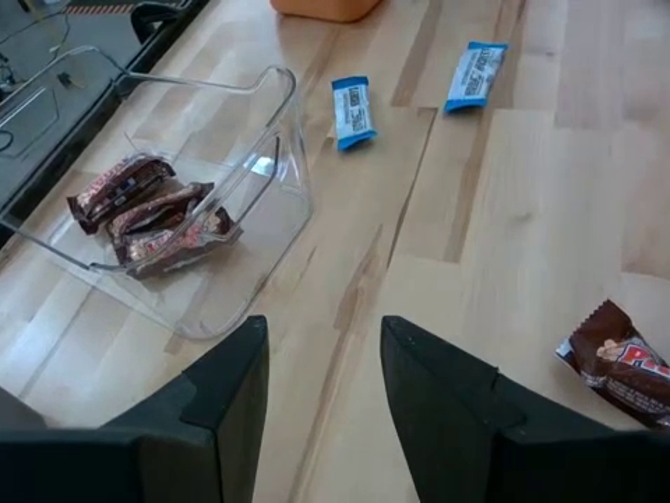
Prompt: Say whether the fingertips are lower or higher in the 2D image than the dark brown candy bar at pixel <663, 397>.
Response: higher

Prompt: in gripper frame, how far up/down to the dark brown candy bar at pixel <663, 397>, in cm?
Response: down: 7.3 centimeters

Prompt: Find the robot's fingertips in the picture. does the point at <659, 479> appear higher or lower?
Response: lower

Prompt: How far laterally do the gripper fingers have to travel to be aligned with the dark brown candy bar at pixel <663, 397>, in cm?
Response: right: 16.0 centimeters

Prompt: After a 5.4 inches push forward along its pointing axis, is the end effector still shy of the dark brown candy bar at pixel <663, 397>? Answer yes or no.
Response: no

